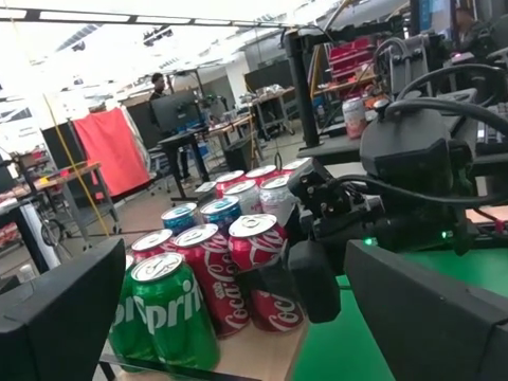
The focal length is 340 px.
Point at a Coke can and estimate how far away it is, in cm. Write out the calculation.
Position in the image: (200, 242)
Endpoints: (193, 228), (241, 328)
Apparent size = √((241 − 193)² + (328 − 228)²) = 111 px
Physical size ≈ 12.8 cm
Depth = focal length × physical size / apparent size = 340 × 12.8 / 111 = 39.2 cm
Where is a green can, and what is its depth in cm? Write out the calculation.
Position in the image: (167, 295)
Endpoints: (148, 327), (203, 303)
Apparent size = √((203 − 148)² + (327 − 303)²) = 60 px
Physical size ≈ 5.9 cm
Depth = focal length × physical size / apparent size = 340 × 5.9 / 60 = 33.4 cm
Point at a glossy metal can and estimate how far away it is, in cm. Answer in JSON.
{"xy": [221, 211], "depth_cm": 42.1}
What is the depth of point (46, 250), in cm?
336.5
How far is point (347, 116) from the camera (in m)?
1.129
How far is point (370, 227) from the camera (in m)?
0.308
